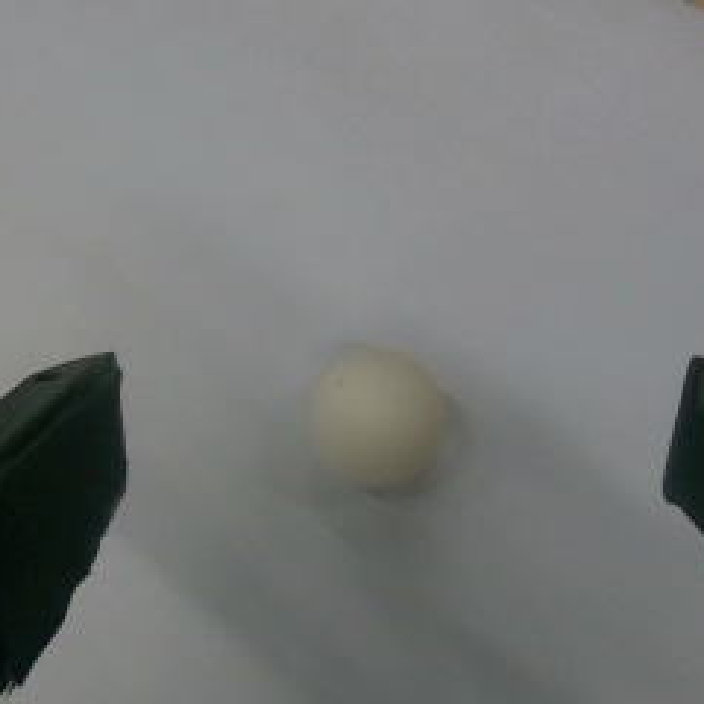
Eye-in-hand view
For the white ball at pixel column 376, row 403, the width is 3.6 cm.
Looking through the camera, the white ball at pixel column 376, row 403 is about 16.8 cm away.
